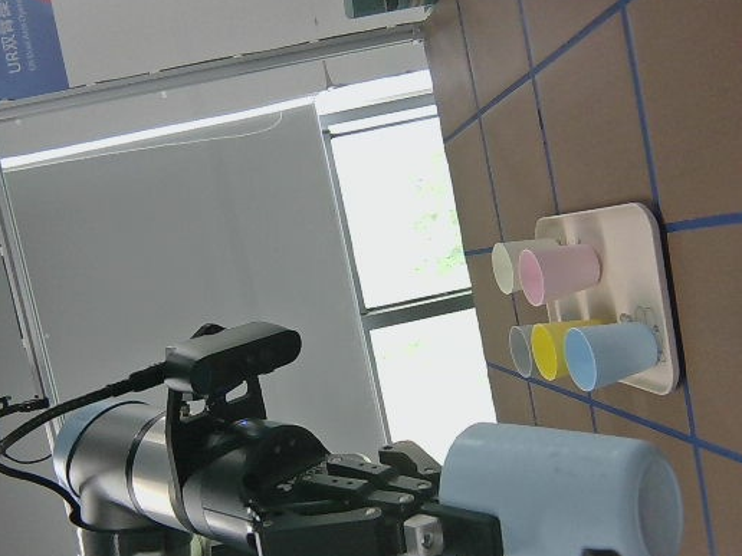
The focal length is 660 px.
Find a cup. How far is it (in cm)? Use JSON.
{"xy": [606, 354], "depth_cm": 74.7}
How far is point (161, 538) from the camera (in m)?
0.442
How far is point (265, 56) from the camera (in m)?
1.307
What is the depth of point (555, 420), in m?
1.133
